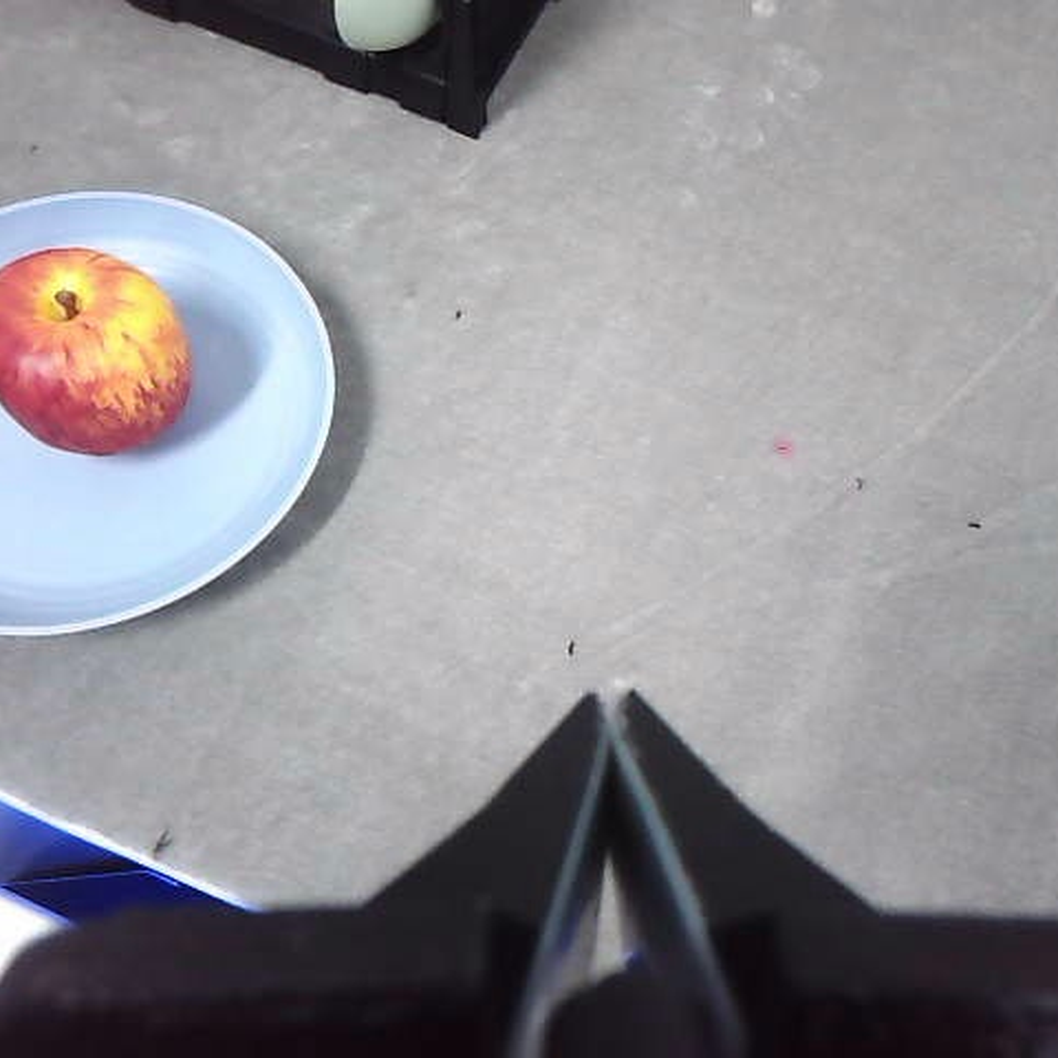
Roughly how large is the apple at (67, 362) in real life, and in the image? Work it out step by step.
Actual size: about 6.9 cm
Edges: (13, 417), (150, 279)
Size in the image = sqrt((150 - 13)^2 + (417 - 279)^2) = 194 px
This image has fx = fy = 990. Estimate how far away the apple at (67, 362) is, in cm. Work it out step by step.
Distance from the camera = focal length * actual size / size in the image = 990 * 6.9 / 194 = 35.2 cm
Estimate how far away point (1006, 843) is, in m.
0.38
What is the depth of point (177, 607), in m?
0.39
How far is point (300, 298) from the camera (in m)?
0.42
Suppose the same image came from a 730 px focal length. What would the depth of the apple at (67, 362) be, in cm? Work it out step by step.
Distance from the camera = focal length * actual size / size in the image = 730 * 6.9 / 194 = 26.0 cm
